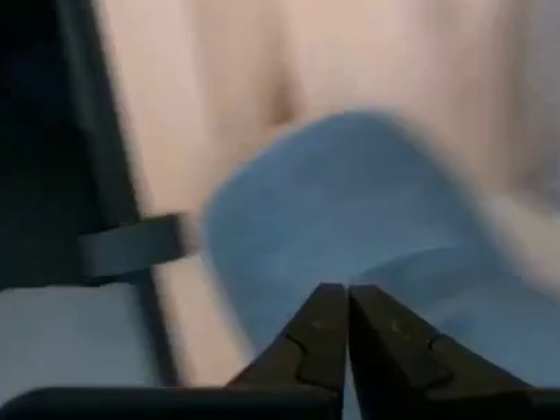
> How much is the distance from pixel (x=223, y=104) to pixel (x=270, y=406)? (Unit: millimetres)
approximately 226 millimeters
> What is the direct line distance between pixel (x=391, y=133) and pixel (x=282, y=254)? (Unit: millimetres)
approximately 88 millimeters
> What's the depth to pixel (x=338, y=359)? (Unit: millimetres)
approximately 64 millimeters
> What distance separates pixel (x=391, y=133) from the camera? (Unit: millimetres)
approximately 240 millimeters
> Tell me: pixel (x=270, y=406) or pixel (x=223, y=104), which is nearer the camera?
pixel (x=270, y=406)
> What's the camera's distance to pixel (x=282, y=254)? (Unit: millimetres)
approximately 246 millimeters
